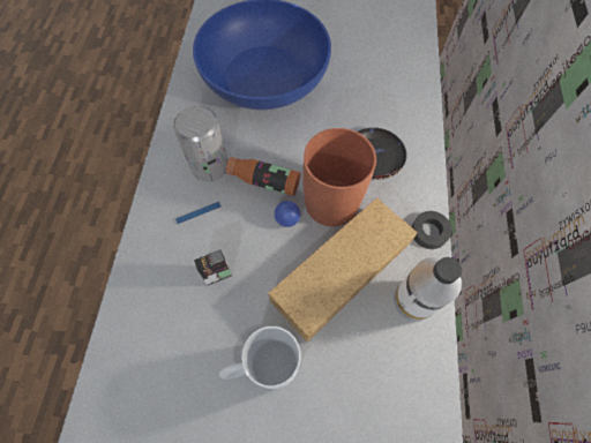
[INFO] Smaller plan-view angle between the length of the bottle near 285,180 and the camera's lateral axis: 18°
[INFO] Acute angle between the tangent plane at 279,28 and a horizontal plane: 50°
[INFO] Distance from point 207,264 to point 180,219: 143 mm
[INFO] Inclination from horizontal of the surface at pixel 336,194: 90°
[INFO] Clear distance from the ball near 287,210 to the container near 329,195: 12 mm
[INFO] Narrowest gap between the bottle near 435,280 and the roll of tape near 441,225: 58 mm
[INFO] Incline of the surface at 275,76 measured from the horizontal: 0°
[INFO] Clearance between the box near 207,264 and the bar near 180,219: 101 mm
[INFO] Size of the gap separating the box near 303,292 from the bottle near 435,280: 34 mm
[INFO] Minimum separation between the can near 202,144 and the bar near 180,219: 41 mm
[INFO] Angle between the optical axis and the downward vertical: 25°
